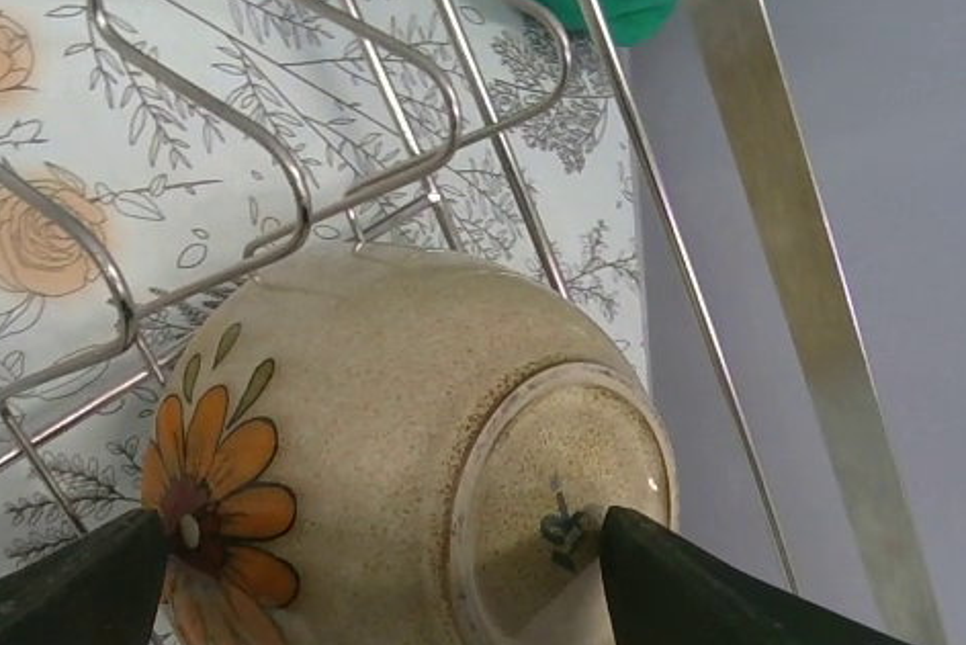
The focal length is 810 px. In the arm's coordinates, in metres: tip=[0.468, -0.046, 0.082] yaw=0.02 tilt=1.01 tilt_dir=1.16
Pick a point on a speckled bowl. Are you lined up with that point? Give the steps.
Speckled bowl: at (408, 508)
Going straight down, the gripper lands at: (380, 528)
Offset right in the image ~ -0.011 m, after correcting for the viewing angle (in raw pixels, the point is right of the landing spot)
Offset up in the image ~ 0.006 m
Image right, in the arm's axes = (cos(yaw), sin(yaw)) = (cos(0.02), sin(0.02)) = (1.000, 0.020)
Image up, in the arm's axes = (-sin(yaw), cos(yaw)) = (-0.020, 1.000)
Move = offset right * image right + offset up * image up = -0.011 * (1.000, 0.020) + 0.006 * (-0.020, 1.000) = (-0.011, 0.006) m
New position = tip + move = (0.468, -0.046) + (-0.011, 0.006) = (0.457, -0.040) m
Length of the move = sqrt((-0.011)**2 + 0.006**2) = 0.013 m
Lined up (within 0.02 m)? 0.013 < 0.02, so yes
